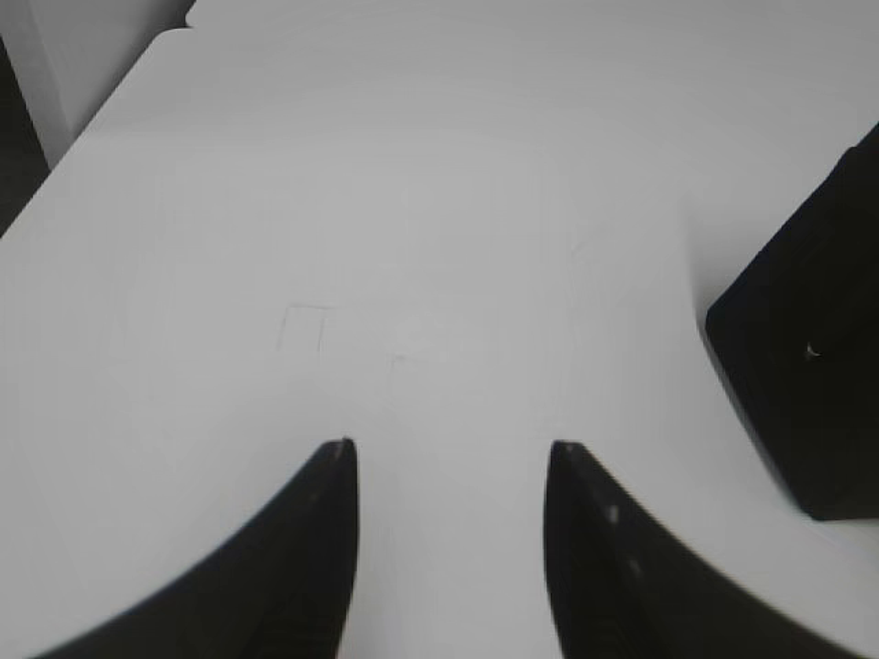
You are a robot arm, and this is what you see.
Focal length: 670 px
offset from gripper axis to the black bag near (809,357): 164 millimetres right; 57 millimetres down
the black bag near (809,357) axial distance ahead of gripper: 184 millimetres
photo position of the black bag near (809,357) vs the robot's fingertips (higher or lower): higher
